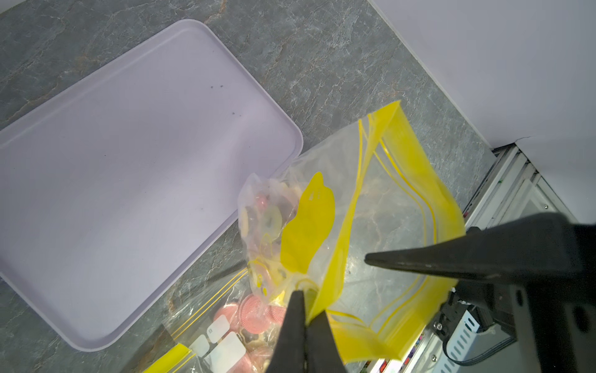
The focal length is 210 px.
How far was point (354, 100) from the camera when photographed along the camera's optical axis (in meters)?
0.388

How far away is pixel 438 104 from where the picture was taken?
0.433m

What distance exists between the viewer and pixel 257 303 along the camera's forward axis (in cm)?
28.5

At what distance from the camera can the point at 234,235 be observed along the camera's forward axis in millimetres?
307

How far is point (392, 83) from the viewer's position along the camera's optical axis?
415 mm

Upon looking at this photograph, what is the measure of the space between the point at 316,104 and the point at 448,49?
0.291m

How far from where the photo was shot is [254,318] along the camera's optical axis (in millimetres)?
269

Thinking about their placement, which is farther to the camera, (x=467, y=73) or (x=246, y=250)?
(x=467, y=73)

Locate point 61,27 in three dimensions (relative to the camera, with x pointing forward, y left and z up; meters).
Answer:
(0.296, 0.338, 0.207)

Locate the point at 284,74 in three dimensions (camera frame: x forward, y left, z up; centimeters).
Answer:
(36.3, 2.7, 17.8)

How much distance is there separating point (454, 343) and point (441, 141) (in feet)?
1.113

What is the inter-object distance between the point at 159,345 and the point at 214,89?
1.115 ft

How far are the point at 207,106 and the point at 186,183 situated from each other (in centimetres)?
11.6

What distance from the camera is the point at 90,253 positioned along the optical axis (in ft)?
0.864

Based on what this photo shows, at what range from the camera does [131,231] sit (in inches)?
10.89

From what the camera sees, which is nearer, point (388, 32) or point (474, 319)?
point (474, 319)

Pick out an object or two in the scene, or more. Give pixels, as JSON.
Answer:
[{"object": "ziploc bag", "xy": [381, 200]}]

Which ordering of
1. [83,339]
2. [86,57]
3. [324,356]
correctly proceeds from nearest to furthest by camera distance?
[324,356]
[83,339]
[86,57]
